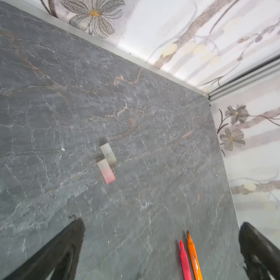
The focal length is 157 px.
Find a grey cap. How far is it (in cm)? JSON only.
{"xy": [108, 153], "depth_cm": 25.9}
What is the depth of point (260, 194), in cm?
64.3
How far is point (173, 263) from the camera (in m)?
0.321
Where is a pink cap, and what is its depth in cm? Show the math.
Pixel: (106, 172)
Endpoints: (100, 160), (111, 181)
Apparent size = √((111 - 100)² + (181 - 160)²) = 24 px
Physical size ≈ 3.7 cm
Depth = focal length · physical size / apparent size = 157 · 3.7 / 24 = 24.2 cm
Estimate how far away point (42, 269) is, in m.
0.065
